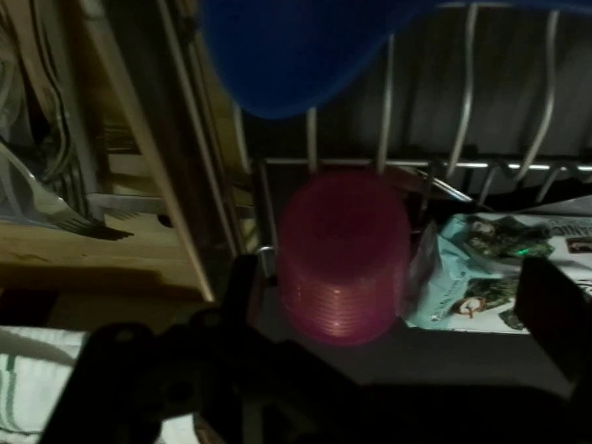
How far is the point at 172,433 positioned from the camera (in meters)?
0.37

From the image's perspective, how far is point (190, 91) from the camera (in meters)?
0.19

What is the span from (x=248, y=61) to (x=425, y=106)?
12.0 cm

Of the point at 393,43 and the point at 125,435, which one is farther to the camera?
the point at 393,43

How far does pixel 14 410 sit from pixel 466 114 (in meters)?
0.38

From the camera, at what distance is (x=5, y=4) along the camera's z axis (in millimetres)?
239

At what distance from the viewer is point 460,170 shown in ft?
0.88

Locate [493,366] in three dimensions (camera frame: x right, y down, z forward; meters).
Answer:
(0.130, 0.096, 0.319)

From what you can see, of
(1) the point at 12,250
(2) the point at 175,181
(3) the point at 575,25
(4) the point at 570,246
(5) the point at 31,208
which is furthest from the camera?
(1) the point at 12,250

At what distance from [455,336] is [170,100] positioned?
250mm

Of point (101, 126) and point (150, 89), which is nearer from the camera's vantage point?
point (150, 89)

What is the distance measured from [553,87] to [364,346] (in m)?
0.20

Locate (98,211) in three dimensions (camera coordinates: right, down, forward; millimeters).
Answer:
(-137, -7, 336)

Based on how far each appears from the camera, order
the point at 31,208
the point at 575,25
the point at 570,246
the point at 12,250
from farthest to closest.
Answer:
the point at 12,250 > the point at 31,208 > the point at 570,246 > the point at 575,25

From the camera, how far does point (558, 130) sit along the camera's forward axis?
0.25 metres

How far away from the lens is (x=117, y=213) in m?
0.34

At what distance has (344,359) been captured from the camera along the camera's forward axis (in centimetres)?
32.7

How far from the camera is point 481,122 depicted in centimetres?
25.1

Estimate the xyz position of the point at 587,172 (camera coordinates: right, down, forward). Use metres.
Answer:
(0.151, -0.026, 0.251)

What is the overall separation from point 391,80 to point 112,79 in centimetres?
13.9

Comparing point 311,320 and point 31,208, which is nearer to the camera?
point 311,320

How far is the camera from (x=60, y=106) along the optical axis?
0.27 metres

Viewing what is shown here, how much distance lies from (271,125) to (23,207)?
0.681ft
